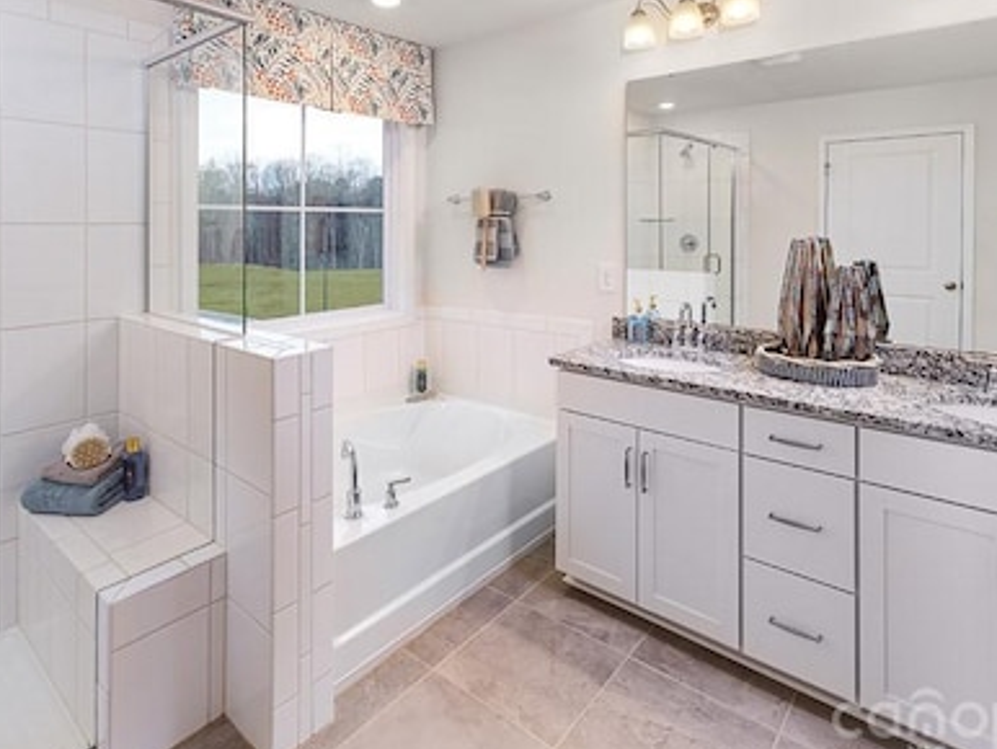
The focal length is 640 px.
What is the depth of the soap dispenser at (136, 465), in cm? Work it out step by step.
Edge pixels: (135, 436), (137, 500)
Real size: about 20.9 cm
Size in pixels = sqrt((137 - 135)^2 + (500 - 436)^2) = 64 px
Distance = focal length * real size / size in pixels = 640 * 20.9 / 64 = 209.0 cm
